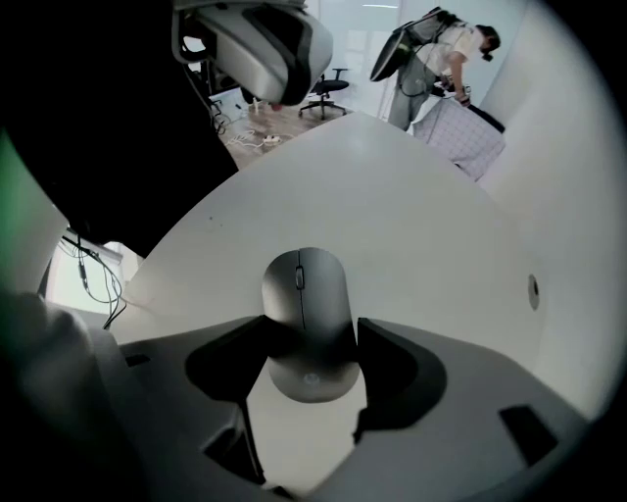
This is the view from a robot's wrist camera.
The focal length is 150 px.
Operator: How far back from the lens is the spot at pixel (376, 158) (millimeters)?
Robot: 204
Operator: For this image, is the spot at pixel (230, 330) less than 30 mm away from the camera? Write 1 for yes and 0 for no.
Robot: 0
Operator: Along the viewing direction, how far away is the spot at pixel (281, 168) (millimeters)?
Robot: 198
Operator: I'm trying to tell which is farther from the camera, the spot at pixel (285, 188) or the spot at pixel (314, 287).
Robot: spot at pixel (285, 188)
Operator: Give the depth of the spot at pixel (178, 234) relative to the camera. Give it in millimeters.
Robot: 160
Operator: depth from camera for the spot at pixel (321, 164)
Give it in millimeters.
Robot: 199
